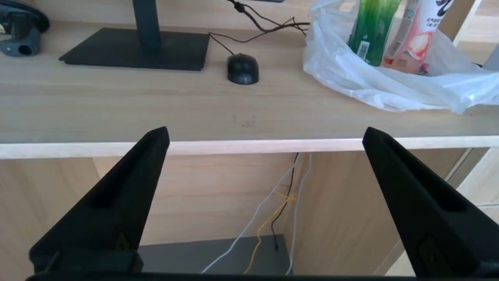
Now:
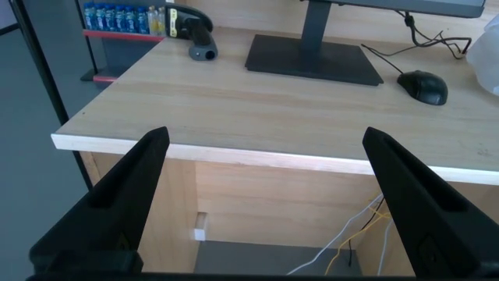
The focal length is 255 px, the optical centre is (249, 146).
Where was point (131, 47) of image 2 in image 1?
hidden
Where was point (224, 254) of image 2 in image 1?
[148, 256]
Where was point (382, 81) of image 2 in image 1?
[204, 66]
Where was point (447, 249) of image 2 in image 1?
on the gripper
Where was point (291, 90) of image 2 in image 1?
[95, 80]
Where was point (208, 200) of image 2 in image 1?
hidden
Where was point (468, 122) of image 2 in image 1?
[260, 98]
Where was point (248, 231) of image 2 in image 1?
[171, 229]
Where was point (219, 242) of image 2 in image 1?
[144, 244]
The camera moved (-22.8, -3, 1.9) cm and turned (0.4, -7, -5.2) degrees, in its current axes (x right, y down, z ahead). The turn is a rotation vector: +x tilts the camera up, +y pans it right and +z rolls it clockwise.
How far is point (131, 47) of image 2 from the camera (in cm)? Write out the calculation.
Match in image 1: hidden, so can't triangulate
Estimated depth ≈ 160.5 cm
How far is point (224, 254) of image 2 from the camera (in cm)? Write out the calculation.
Match in image 1: (148, 256)
Lens distortion: small
Corrected for the turn = (148, 256) rotated by (-0.4, 7, 5.2) degrees = (173, 246)
Shift in x = 173 - 224 = -51 px
Pixels from centre = 173 - 249 = -76 px
Depth = (focal length · move right - pixels from centre · move ahead) / shift = (255 · (-22.8) - (-76) · 1.9) / (-51) = (-5814 - (-144.4)) / (-51) = -5669.6 / (-51) = 111.2 cm
